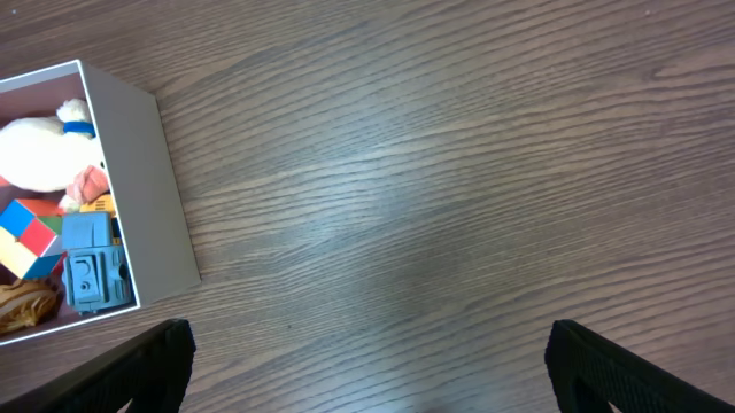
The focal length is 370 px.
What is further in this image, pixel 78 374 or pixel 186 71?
pixel 186 71

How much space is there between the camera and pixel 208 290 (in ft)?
1.184

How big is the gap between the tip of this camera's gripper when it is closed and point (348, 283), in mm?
263

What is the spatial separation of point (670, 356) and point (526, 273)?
5.89 inches

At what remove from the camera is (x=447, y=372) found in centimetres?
34.8

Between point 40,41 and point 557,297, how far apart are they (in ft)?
1.848

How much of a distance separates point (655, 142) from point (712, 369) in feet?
0.698

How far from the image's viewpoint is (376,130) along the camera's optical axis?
0.354 m

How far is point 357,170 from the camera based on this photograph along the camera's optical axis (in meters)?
0.354

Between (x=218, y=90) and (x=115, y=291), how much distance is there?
20.2 centimetres

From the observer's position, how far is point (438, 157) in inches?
13.80

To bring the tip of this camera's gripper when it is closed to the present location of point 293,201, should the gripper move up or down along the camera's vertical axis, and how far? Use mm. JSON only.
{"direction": "up", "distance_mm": 38}

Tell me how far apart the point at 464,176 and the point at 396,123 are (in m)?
0.081

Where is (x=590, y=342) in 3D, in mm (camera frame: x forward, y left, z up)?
(78, -48, -29)

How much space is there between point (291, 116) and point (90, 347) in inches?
11.95

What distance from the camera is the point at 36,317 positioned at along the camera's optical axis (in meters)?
0.338

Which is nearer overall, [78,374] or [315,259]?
[78,374]

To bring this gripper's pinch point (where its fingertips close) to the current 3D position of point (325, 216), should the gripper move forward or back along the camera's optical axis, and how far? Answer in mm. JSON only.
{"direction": "forward", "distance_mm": 261}

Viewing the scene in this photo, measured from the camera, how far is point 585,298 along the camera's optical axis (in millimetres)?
343

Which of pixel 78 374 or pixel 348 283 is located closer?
pixel 78 374

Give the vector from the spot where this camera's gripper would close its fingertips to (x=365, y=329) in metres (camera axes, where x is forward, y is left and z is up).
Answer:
(0.258, -0.002, -0.084)

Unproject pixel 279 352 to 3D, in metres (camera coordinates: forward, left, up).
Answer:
(0.357, 0.081, -0.142)

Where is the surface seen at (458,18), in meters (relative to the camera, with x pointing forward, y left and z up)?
(0.351, -0.090, 0.176)

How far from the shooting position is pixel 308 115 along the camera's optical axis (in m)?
0.357

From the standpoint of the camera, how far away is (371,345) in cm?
35.2
